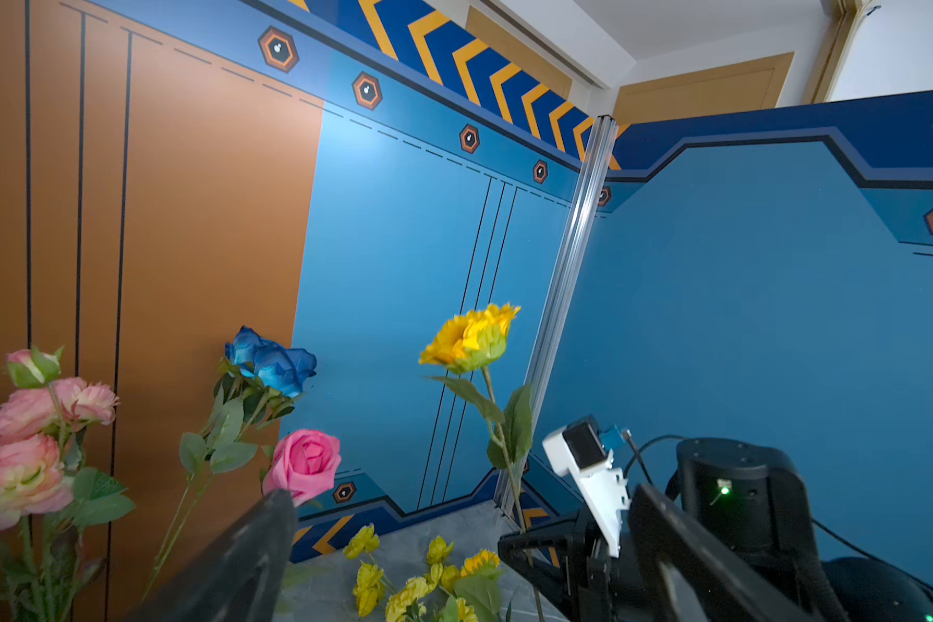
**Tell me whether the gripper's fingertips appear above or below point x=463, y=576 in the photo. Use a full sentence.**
The gripper's fingertips appear above point x=463, y=576 in the photo.

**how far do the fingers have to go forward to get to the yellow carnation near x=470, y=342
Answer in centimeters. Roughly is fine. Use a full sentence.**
Measured along the approach axis, the fingertips are short of the yellow carnation near x=470, y=342 by 19 centimeters.

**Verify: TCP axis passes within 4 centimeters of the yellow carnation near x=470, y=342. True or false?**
False

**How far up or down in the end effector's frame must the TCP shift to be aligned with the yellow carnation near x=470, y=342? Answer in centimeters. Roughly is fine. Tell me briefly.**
Move the gripper 7 centimeters down.

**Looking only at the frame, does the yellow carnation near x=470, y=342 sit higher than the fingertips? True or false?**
True.

